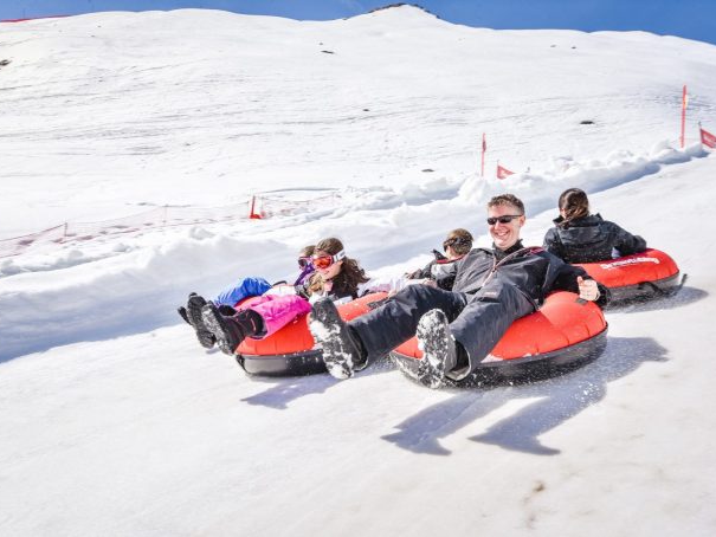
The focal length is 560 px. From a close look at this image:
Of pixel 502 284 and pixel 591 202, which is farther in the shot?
pixel 591 202

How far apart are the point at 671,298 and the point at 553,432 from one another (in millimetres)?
2591

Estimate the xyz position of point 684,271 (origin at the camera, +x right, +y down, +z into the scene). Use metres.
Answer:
(2.97, 0.03, 5.02)

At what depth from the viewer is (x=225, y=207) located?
12104mm

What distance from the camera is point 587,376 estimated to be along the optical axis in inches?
115

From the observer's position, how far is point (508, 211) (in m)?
3.33

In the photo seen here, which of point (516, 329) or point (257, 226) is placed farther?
point (257, 226)

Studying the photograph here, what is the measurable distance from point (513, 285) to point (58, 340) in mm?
4110

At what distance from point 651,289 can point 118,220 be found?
31.7 ft

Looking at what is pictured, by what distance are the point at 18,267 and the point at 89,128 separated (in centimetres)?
1819

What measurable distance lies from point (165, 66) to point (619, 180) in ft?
87.3

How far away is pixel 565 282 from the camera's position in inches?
138

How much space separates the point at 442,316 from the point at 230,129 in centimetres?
2064

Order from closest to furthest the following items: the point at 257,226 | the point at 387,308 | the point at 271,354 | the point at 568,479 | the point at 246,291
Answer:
1. the point at 568,479
2. the point at 387,308
3. the point at 271,354
4. the point at 246,291
5. the point at 257,226

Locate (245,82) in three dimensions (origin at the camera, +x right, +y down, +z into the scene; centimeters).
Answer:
(-555, -920, 2758)

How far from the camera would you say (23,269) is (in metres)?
6.65

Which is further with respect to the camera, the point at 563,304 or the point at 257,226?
the point at 257,226

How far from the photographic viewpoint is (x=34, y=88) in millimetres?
28229

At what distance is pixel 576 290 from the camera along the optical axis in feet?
11.5

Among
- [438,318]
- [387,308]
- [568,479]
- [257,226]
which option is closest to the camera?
[568,479]

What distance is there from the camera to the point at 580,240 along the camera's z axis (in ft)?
15.0

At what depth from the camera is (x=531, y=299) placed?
3.06 m

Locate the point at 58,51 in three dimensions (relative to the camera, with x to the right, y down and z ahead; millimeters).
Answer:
(-17895, -12981, 33566)
